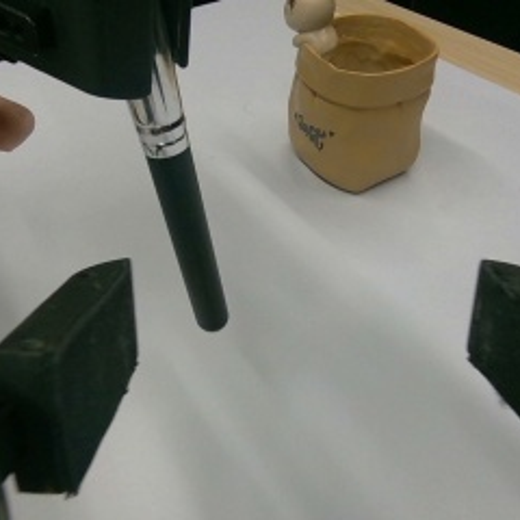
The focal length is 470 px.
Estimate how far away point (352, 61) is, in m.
0.28
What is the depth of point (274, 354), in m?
0.21
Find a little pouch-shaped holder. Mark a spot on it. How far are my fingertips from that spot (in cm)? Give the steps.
Where the fingertips would meet: pixel (300, 286), depth ≈ 11.2 cm
Little pouch-shaped holder: pixel (360, 83), depth ≈ 23.1 cm
Forward = object depth - fingertip depth = 23.1 - 11.2 = 11.9 cm
Right of the fingertips ≈ 3.9 cm
Down from the fingertips ≈ -9.3 cm
Straight-line distance = √(forward² + right² + down²) = √(11.9² + 3.9² + (-9.3)²) = 15.6 cm
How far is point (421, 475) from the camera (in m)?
0.17
